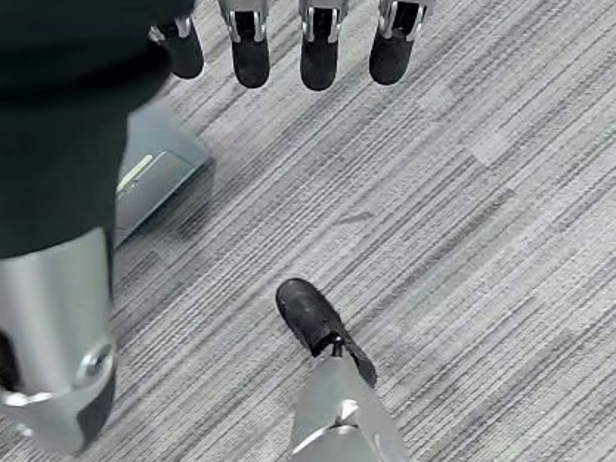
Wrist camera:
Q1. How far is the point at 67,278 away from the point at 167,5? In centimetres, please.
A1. Roughly 4.0 cm in a straight line.

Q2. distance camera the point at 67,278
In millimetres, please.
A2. It's 67 mm away.

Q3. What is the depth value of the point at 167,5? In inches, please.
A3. Roughly 2.3 in from the viewpoint.

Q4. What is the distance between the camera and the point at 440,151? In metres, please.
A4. Roughly 0.665 m.

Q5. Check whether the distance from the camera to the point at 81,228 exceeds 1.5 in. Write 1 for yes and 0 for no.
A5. 1

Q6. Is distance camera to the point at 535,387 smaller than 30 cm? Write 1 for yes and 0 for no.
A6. 0

